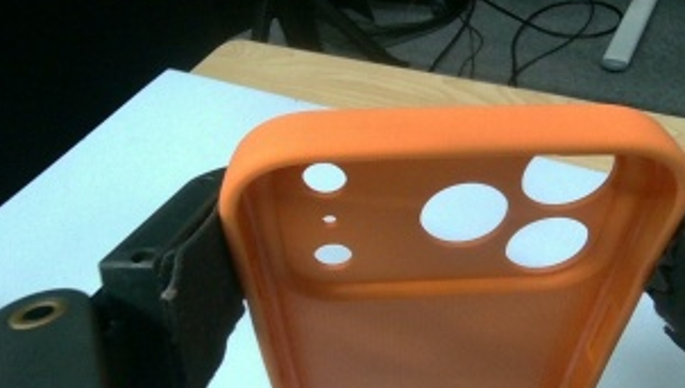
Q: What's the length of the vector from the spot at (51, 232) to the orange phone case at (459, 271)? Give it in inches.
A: 18.0 in.
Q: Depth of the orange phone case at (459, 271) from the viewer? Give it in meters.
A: 0.092 m.
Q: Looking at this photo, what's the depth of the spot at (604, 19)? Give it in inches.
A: 56.3 in.
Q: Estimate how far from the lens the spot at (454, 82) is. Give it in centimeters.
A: 48.1 cm.
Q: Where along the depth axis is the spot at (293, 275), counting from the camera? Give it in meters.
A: 0.094 m.
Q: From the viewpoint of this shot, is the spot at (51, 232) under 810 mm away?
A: Yep.
